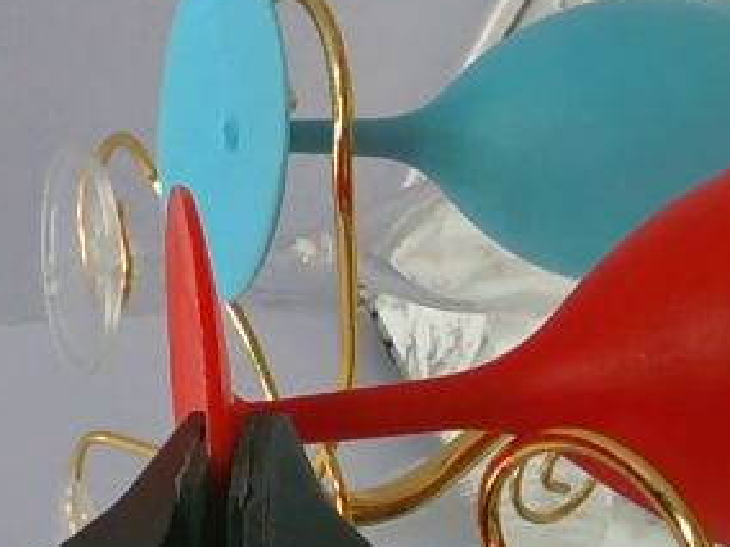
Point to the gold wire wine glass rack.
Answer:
(343, 165)

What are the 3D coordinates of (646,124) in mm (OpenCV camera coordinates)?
(64, -34, 239)

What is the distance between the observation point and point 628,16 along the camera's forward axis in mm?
251

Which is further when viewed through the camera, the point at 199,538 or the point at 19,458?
the point at 19,458

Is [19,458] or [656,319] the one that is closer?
[656,319]

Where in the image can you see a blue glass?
[623,139]

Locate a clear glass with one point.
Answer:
[83, 255]

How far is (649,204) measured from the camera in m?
0.24

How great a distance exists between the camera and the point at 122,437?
2.100ft

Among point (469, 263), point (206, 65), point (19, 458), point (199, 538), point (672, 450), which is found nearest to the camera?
point (199, 538)

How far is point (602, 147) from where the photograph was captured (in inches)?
9.43

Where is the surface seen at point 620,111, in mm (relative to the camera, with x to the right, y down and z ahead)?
(58, -37, 239)

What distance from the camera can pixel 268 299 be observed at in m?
0.81

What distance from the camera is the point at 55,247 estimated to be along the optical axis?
12.36 inches

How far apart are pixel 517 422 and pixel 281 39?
8.8 centimetres

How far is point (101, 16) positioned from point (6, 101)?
7.6 cm

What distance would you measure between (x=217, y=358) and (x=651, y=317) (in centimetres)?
6.6

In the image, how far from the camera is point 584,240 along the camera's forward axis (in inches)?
9.90

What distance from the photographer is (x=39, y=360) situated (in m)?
0.69

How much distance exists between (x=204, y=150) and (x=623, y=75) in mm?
98
